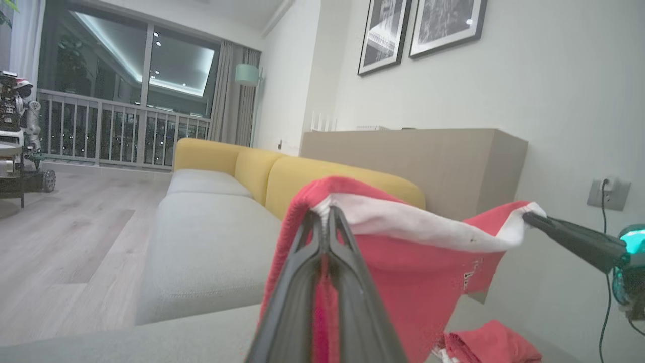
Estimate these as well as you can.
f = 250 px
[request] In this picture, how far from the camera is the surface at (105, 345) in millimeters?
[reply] 350
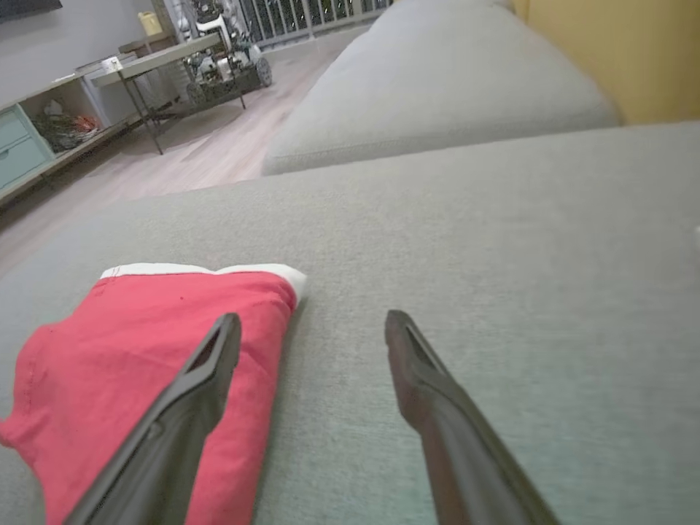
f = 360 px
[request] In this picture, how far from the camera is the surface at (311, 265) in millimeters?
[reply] 261
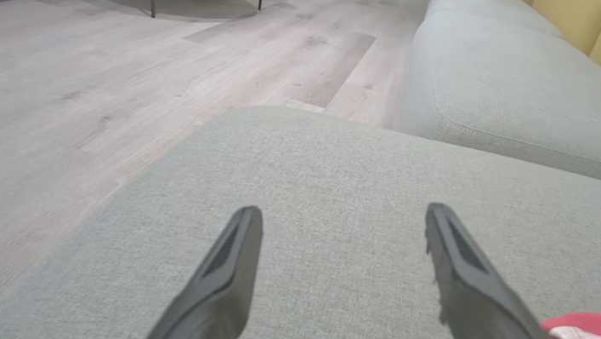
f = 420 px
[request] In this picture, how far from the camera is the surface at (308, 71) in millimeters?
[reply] 1630
